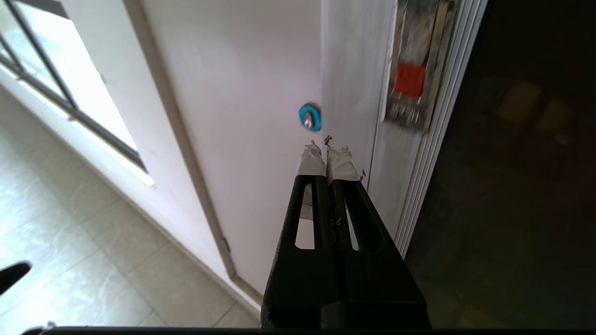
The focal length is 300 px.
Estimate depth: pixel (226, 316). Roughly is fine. Roughly 142cm from the viewpoint.
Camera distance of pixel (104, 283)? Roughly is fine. Roughly 160cm from the viewpoint.
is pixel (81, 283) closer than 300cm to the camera Yep
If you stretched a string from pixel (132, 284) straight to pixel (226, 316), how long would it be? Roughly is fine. Around 57cm, point to point.
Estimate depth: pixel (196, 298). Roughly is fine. Roughly 149cm from the viewpoint.
